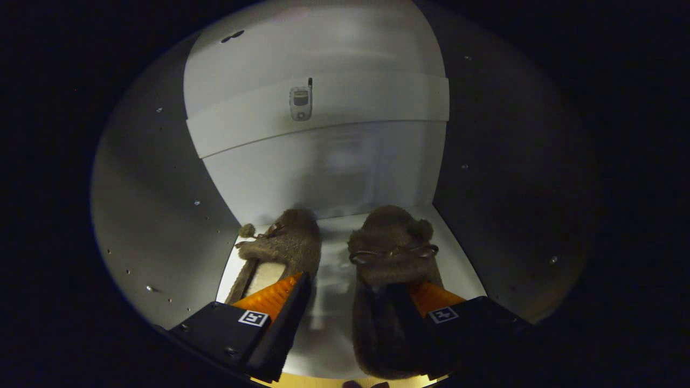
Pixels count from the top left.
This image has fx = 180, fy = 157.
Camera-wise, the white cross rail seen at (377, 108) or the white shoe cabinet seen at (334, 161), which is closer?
white cross rail
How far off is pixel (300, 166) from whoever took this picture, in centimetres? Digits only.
21.6
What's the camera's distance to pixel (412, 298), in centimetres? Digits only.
8.7
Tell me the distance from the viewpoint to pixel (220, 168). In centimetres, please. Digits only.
19.9
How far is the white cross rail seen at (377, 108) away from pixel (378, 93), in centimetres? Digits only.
2.1
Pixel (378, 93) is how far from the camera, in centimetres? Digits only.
16.0
